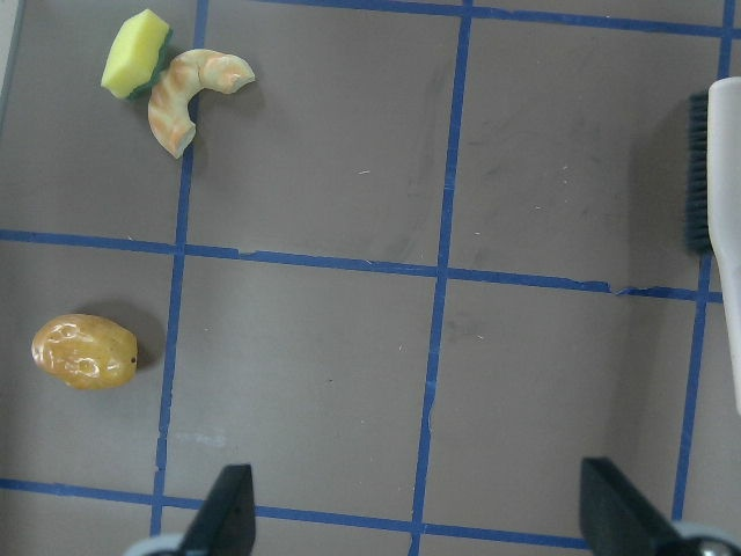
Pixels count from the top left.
Prompt: Determine the left-right offset of the brush handle near (724,99) from the fingertips. Roughly is fine. Say it as you would aloud.
Response: Right by two hundred sixty-seven millimetres.

Prompt: Quick one: depth of the brush handle near (724,99)? Roughly is fine. Say it as you would aloud.
Response: Four hundred twenty-nine millimetres.

